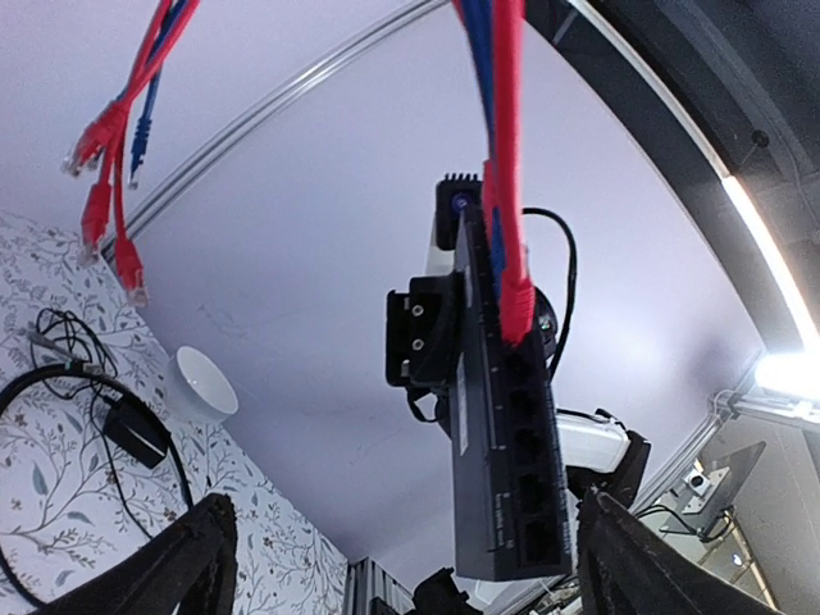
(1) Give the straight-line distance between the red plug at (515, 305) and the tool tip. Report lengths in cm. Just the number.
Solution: 7.5
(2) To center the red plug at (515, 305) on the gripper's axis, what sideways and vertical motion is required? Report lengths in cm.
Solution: 3.4 right; 2.7 up
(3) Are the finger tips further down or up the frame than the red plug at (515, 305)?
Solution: down
